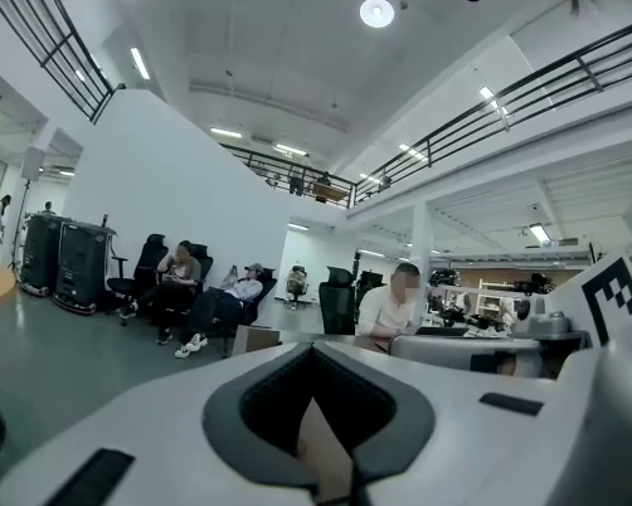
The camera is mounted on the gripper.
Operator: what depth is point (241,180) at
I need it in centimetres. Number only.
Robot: 272
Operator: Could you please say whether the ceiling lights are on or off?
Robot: The ceiling lights are on.
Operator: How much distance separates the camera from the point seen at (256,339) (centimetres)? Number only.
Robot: 45
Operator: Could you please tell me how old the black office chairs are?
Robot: I can't tell the age of the chairs from this photo.
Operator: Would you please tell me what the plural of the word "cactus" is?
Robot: The plural of "cactus" is "cacti" or "cactuses".
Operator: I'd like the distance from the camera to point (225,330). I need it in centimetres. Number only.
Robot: 213
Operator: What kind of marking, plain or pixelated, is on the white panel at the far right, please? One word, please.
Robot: Pixelated
